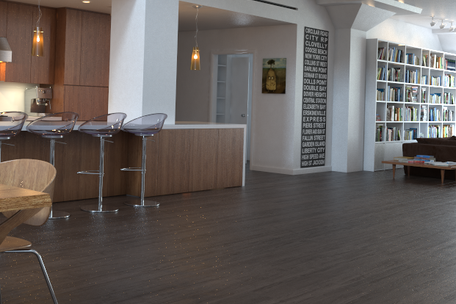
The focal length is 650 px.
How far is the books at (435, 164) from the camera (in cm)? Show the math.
Edges: (423, 163), (449, 165)
Actual size ≈ 41.2 cm
Size in the image = sqrt((449 - 423)^2 + (165 - 163)^2) = 26 px
Distance from the camera = focal length * actual size / size in the image = 650 * 41.2 / 26 = 1030.0 cm
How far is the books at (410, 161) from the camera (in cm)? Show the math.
Edges: (398, 161), (424, 161)
Actual size ≈ 42.9 cm
Size in the image = 424 - 398 = 26 px
Distance from the camera = focal length * actual size / size in the image = 650 * 42.9 / 26 = 1072.5 cm
